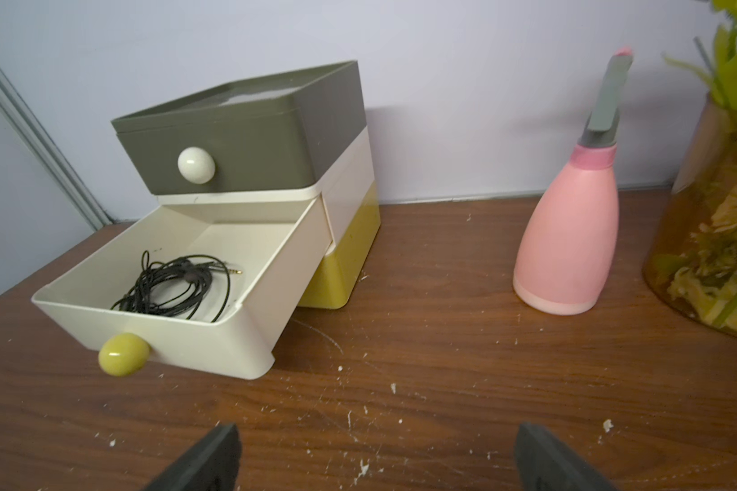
To separate the yellow knob at (x=124, y=352) from the gripper, is it good advice to move the yellow knob at (x=124, y=352) toward the camera image's left? Answer in JSON.
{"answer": "yes"}
Nudging the potted plant sideways with fingers on its right side in the camera's view: toward the gripper or away from the gripper? Answer in JSON.
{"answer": "toward the gripper"}
Hauling the yellow knob at (x=124, y=352) over to the potted plant, which side of the yellow knob at (x=124, y=352) is the leading side, right or left? Answer in JSON.
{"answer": "right"}
Starting from the middle of the photo, should the arm slide left or right to touch the white knob at (x=196, y=165)? Answer in JSON.
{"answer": "left"}
